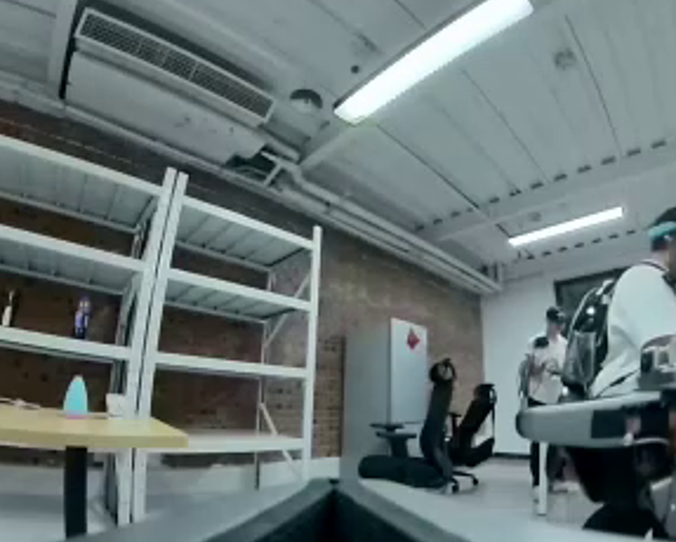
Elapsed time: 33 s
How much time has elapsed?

33 seconds

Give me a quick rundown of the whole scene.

Tall metal shelves stand against a brick wall on the left, with a wooden-topped table in front of them. Office chairs and a cabinet are near the middle, and two people are on the right, one wearing a backpack. Strip lights and an air conditioning unit are overhead.

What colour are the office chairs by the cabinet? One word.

Black

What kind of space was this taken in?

It's an indoor workshop or office-like room with a brick wall and metal shelving.

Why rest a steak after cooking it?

So it keeps its juices

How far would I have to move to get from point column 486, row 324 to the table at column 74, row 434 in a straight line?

18.5 feet

